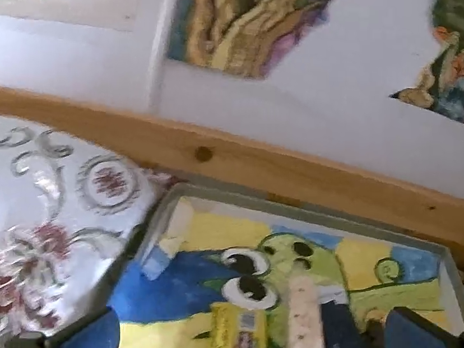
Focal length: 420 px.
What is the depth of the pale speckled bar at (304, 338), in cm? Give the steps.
Physical size ≈ 3.3 cm
Edge pixels: (285, 338), (324, 338)
Size in pixels = 324 - 285 = 39 px
Distance from the camera = focal length · physical size / size in pixels = 420 · 3.3 / 39 = 35.5 cm
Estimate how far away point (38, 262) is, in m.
0.321
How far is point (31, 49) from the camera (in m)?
0.493
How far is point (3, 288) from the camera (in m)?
0.297
